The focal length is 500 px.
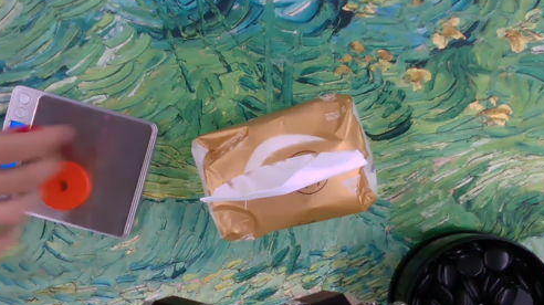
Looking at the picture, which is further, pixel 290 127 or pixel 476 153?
pixel 476 153

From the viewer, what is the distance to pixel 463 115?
1.498 feet

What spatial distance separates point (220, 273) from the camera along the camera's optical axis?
1.459 ft

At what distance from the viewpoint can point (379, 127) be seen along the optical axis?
45.4 centimetres

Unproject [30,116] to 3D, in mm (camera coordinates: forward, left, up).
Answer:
(429, 210, 31)

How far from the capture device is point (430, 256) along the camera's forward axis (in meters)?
0.40

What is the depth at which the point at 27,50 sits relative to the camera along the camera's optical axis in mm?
438

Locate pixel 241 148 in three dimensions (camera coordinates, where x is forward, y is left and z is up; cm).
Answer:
(39.2, 2.4, 0.3)

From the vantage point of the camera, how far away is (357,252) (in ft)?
1.48

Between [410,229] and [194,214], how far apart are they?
0.641 ft

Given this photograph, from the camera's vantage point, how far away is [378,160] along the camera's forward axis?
0.45 m

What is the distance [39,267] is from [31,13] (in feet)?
0.74

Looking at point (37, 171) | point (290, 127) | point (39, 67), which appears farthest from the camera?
point (39, 67)

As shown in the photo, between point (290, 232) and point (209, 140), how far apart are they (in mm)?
114

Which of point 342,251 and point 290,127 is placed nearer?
point 290,127

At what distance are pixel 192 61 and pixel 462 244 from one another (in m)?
0.28

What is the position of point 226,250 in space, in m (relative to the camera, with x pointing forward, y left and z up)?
(0.446, 0.041, -0.088)

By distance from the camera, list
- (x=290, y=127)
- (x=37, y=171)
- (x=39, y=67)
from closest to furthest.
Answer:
(x=37, y=171) → (x=290, y=127) → (x=39, y=67)

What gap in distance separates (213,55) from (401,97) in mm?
172

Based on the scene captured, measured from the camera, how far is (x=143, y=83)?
44.3 centimetres

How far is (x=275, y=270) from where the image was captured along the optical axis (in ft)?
1.47

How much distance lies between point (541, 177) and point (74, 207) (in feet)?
1.35
